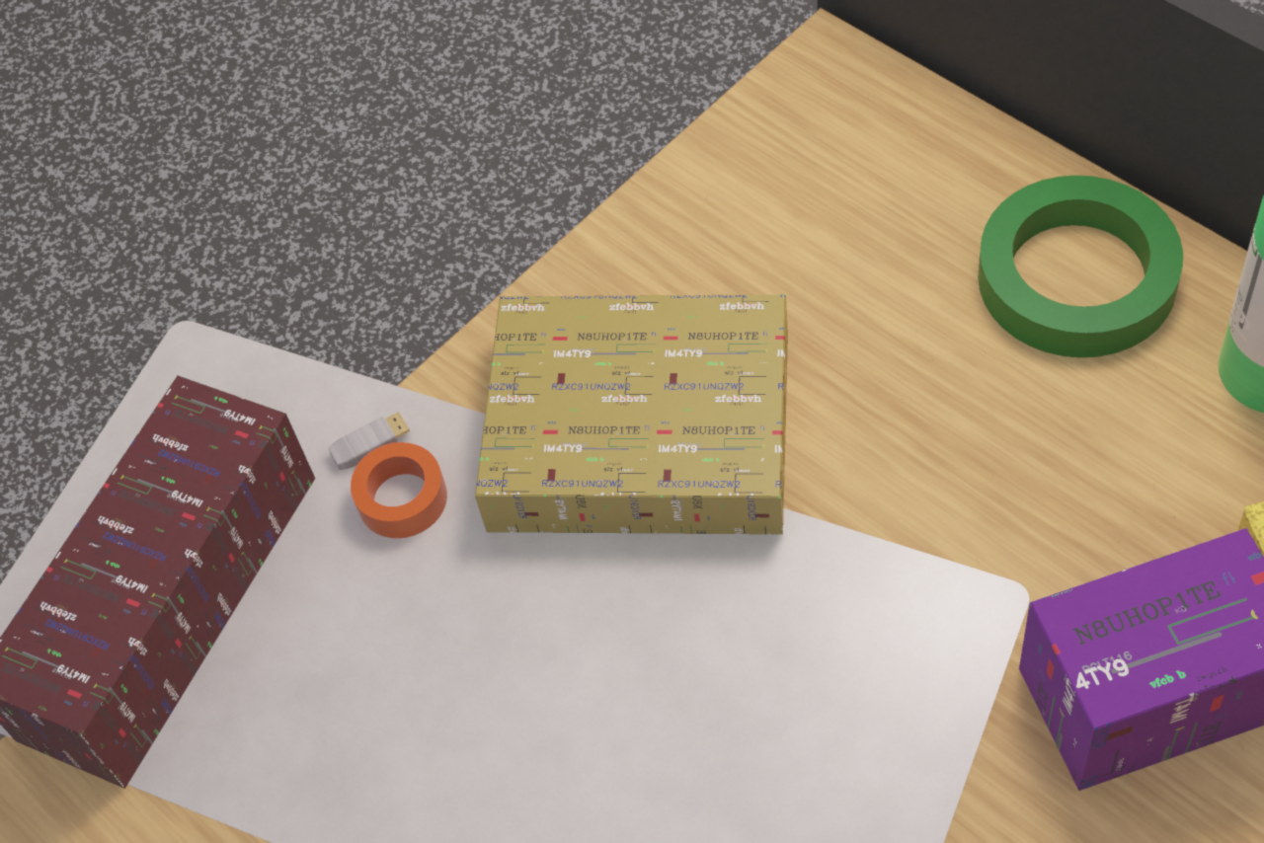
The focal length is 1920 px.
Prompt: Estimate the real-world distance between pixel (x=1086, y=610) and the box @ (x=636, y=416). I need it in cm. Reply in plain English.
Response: 26 cm or so.

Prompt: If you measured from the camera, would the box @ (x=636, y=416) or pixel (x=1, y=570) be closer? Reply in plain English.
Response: The closer one is the box @ (x=636, y=416).

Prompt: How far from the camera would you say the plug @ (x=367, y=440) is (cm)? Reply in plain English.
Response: Around 108 cm.

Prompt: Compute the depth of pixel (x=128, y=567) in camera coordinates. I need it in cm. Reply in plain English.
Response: The depth is 98 cm.

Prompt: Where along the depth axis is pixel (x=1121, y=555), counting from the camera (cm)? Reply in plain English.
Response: Around 100 cm.

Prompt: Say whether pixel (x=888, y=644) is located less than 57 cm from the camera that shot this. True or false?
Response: False.

